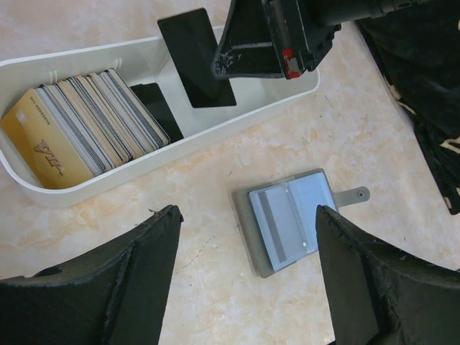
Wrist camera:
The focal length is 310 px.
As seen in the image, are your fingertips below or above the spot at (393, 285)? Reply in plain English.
In the image, the fingertips are above the spot at (393, 285).
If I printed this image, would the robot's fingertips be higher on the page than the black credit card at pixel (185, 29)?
No.
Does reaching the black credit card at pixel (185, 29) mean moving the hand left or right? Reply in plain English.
For the black credit card at pixel (185, 29), it's left.
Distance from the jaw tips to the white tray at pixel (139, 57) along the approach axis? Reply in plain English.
19.3cm along the approach axis.
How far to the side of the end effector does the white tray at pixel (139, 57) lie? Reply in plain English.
10.3cm to the left, more or less.
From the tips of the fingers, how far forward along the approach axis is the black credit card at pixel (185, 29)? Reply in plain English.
17.5cm along the approach axis.
